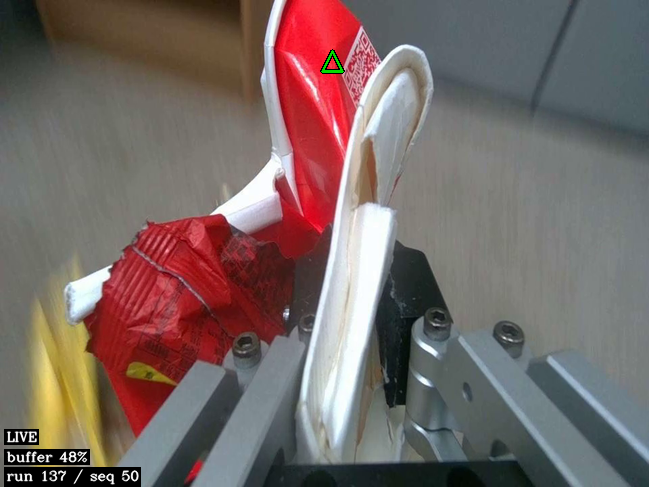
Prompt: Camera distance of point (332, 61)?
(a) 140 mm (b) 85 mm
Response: a

